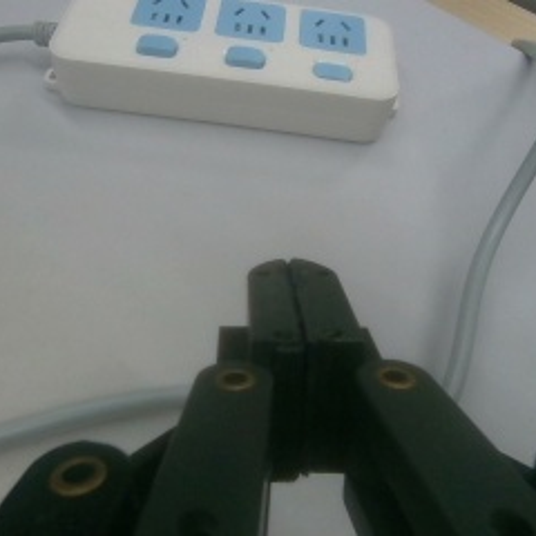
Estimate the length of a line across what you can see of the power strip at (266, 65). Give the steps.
True span ≈ 16.3 cm
Endpoints: (53, 38), (396, 82)
Span in pixels = √((396 - 53)² + (82 - 38)²) = 346 px
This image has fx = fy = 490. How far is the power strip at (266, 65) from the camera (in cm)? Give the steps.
Depth = focal length × true span / span in pixels = 490 × 16.3 / 346 = 23.1 cm
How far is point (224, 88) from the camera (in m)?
0.23
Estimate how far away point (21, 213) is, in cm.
20.8
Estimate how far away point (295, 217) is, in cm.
22.0
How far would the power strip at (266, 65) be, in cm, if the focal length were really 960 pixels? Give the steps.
Depth = focal length × true span / span in pixels = 960 × 16.3 / 346 = 45.2 cm
